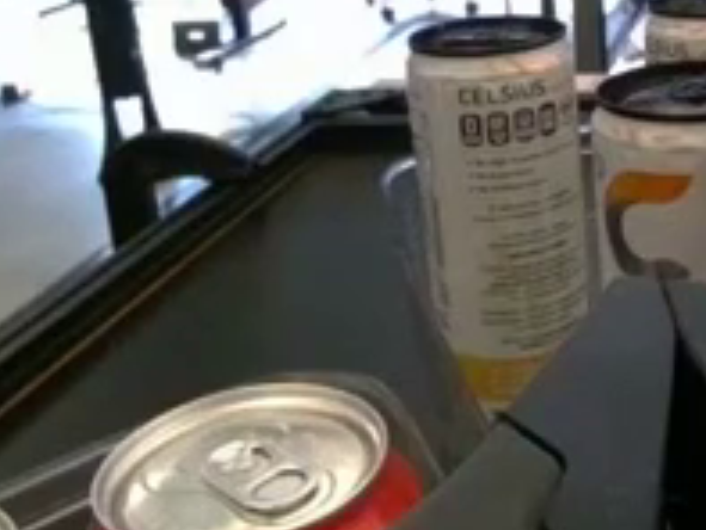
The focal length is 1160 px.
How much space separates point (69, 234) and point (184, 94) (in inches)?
25.31

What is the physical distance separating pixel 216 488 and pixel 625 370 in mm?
179

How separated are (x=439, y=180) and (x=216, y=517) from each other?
0.637ft

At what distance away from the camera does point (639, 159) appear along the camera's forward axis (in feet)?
1.053

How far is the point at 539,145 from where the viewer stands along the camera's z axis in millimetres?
395

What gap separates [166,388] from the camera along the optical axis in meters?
0.556

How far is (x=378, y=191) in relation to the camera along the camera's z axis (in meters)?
0.743

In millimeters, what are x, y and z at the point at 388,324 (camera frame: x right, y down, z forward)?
(19, 28, 577)

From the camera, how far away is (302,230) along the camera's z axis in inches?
27.80

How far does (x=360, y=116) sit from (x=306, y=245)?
0.199 m

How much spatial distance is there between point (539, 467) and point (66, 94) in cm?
453.7

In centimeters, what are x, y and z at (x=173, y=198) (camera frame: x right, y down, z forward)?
(-12.4, -5.0, 86.2)

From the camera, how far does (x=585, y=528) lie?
0.062 metres

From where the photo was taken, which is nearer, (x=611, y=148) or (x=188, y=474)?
(x=188, y=474)

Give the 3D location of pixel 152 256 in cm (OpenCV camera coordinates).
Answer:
(-10.7, -0.7, 67.0)

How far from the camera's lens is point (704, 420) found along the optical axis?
0.082 metres

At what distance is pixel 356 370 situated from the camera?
53.8cm

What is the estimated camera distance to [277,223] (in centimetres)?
72.6

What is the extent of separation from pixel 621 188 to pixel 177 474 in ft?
0.485
